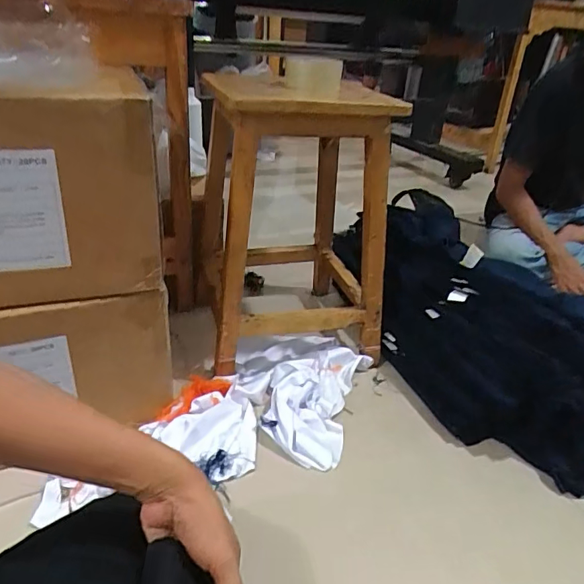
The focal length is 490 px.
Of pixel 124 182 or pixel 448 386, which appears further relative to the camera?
pixel 448 386

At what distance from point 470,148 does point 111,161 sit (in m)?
2.321

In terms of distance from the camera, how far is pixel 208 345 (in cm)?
102.0

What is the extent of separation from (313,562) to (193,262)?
63.4 centimetres

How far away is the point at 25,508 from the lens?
0.660 meters

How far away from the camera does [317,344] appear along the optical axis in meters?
1.036

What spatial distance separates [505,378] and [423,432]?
0.548ft

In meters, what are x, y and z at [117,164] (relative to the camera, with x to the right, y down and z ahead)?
(-0.213, -0.155, 0.598)

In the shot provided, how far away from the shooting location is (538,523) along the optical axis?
699mm

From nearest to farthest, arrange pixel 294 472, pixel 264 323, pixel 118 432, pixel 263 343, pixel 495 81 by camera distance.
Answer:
pixel 118 432, pixel 294 472, pixel 264 323, pixel 263 343, pixel 495 81

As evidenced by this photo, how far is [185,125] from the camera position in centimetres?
92.0

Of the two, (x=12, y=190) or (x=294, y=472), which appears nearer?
(x=12, y=190)

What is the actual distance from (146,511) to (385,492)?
411mm

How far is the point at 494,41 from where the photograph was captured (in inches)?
78.57

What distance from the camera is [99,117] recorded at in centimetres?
54.7

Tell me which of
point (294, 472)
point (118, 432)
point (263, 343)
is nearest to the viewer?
point (118, 432)

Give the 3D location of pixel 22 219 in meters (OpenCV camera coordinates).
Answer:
(-0.310, -0.084, 0.565)

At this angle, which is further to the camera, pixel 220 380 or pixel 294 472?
pixel 220 380

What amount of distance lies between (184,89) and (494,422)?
804mm

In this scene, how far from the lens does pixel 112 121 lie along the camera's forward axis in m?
0.556

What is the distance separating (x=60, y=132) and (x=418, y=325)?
68.3 centimetres

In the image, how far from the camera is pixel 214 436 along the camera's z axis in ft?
2.530

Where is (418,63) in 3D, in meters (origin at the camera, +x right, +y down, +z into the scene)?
(0.539, -0.973, 2.092)
